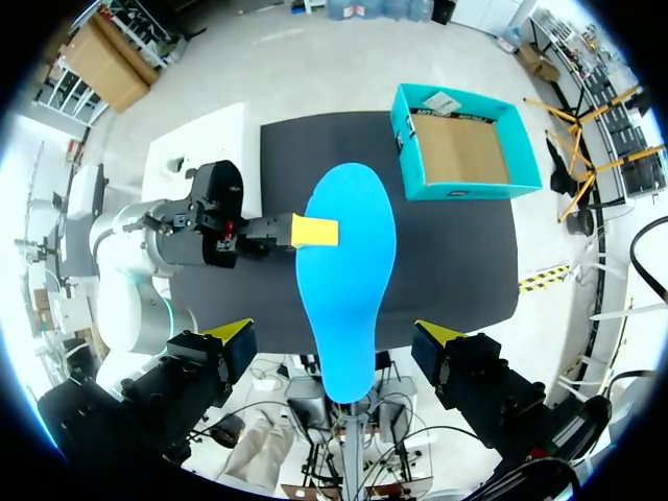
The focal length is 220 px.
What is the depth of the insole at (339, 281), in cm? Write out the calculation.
Physical size ≈ 7.7 cm
Endpoints: (296, 274), (385, 289)
Size in pixels = √((385 − 296)² + (289 − 274)²) = 90 px
Distance = focal length × physical size ÷ size in pixels = 220 × 7.7 ÷ 90 = 18.8 cm
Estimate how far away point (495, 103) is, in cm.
43.0
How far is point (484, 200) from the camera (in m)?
0.560
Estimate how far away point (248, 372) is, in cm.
137.5
